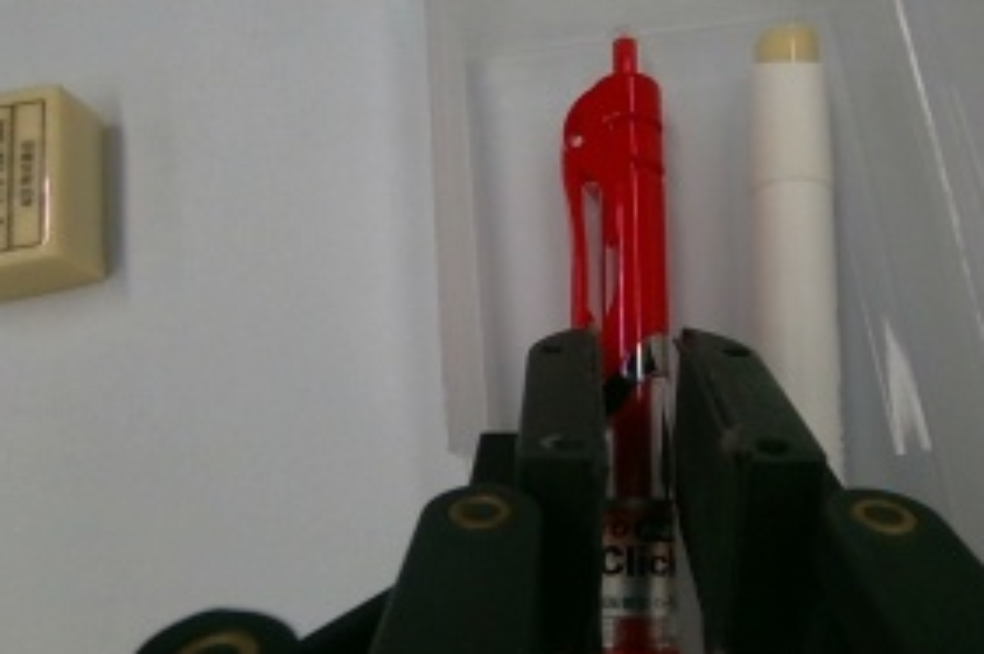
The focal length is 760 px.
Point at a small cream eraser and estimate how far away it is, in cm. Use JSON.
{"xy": [15, 239], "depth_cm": 12.0}
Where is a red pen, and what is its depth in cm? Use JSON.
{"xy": [614, 120], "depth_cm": 9.8}
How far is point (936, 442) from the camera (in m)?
0.113
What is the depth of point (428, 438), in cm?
11.9
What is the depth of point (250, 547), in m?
0.116
